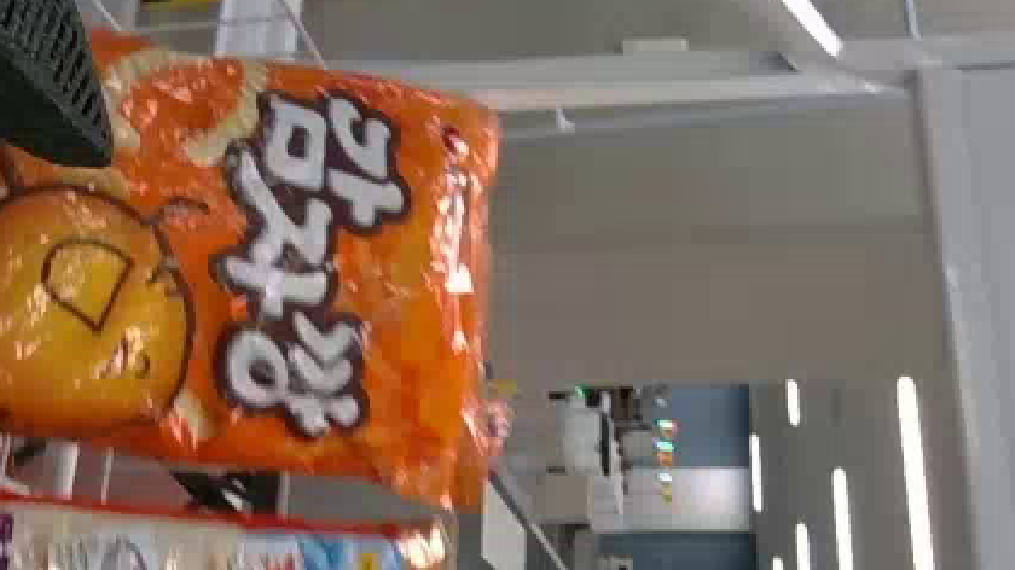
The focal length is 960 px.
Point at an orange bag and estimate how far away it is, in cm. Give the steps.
Location: (167, 266)
Edge pixels: (133, 451), (170, 52)
Span in the image = √((170 − 133)² + (451 − 52)²) = 401 px
Physical span ≈ 13.3 cm
Depth = focal length × physical span ÷ span in the image = 960 × 13.3 ÷ 401 = 31.8 cm
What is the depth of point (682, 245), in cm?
171.1
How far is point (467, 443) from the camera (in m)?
0.361
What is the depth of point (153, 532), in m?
0.288
